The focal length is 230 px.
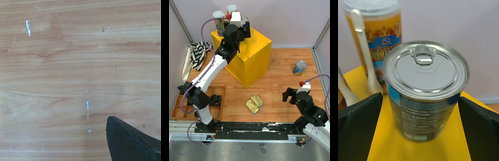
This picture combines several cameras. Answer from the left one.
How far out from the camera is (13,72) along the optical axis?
1.050 ft

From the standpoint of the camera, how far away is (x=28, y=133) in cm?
29.7

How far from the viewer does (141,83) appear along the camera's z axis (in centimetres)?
30.0

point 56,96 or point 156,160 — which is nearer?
point 156,160

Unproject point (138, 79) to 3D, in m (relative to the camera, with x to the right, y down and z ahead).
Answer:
(0.072, -0.001, 0.302)

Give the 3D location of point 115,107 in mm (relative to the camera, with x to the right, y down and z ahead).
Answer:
(43, 34, 296)

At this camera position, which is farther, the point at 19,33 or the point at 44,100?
the point at 19,33

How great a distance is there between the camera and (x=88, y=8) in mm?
333

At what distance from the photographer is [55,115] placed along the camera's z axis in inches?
11.79

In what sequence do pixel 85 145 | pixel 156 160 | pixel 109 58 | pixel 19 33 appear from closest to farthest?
pixel 156 160 → pixel 85 145 → pixel 109 58 → pixel 19 33

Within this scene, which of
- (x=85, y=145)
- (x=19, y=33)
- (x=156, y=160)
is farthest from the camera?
(x=19, y=33)

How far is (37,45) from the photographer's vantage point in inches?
12.85

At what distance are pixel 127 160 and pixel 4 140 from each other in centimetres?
22.4

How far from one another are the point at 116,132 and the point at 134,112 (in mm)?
167

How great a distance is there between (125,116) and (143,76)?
5.6 cm

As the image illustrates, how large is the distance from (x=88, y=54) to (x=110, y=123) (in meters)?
0.181

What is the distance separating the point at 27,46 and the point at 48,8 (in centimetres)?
6.6

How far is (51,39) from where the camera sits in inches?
12.85

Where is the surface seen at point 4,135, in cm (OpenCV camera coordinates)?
(-10.3, 7.5, 29.8)

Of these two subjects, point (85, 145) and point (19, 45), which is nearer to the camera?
point (85, 145)

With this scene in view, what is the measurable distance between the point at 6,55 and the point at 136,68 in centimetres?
18.2

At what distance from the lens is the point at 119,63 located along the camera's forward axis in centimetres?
30.9

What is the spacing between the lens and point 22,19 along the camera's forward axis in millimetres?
339
